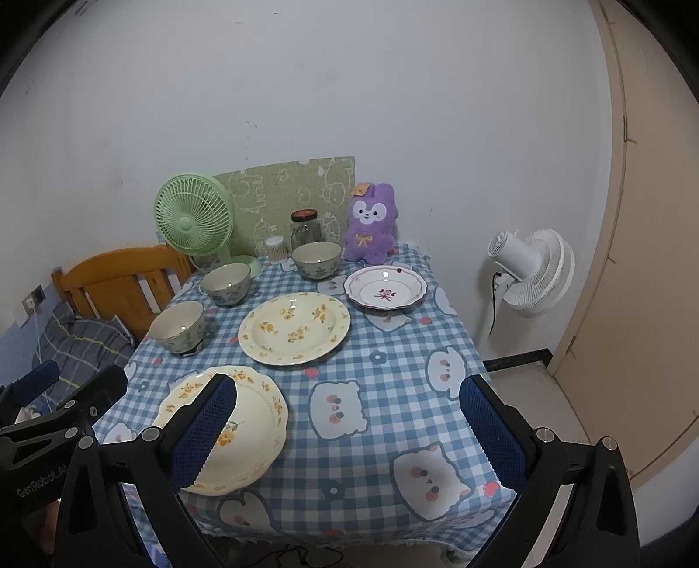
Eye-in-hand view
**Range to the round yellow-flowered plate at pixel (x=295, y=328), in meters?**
It's roughly 0.51 m from the lens.

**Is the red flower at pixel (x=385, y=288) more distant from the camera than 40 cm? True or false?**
true

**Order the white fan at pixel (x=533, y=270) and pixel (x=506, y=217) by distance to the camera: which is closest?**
The white fan at pixel (x=533, y=270) is in front.

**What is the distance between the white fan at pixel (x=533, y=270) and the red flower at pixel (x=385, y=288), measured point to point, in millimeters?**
That's roughly 460 mm.

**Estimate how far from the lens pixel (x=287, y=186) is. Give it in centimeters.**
That's 71 cm.

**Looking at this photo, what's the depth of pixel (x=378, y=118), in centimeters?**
I'd say 60 cm.

